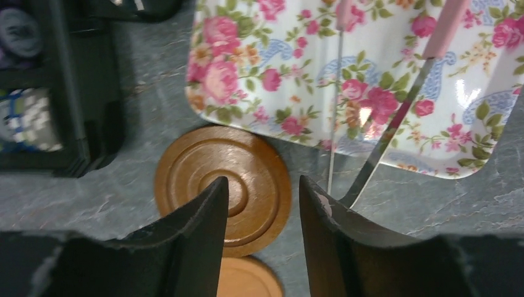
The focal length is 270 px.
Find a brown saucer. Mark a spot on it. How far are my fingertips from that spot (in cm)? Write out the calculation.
Where the fingertips would meet: at (262, 182), depth ≈ 14.9 cm
Brown saucer: at (215, 151), depth ≈ 20.4 cm
Forward = object depth - fingertip depth = 20.4 - 14.9 = 5.5 cm
Right of the fingertips ≈ -3.7 cm
Down from the fingertips ≈ -1.7 cm
Distance = sqrt(forward^2 + right^2 + down^2) = sqrt(5.5^2 + (-3.7)^2 + (-1.7)^2) = 6.8 cm
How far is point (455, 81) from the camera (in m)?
0.183
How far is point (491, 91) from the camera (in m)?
0.182
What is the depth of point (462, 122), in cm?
18.9
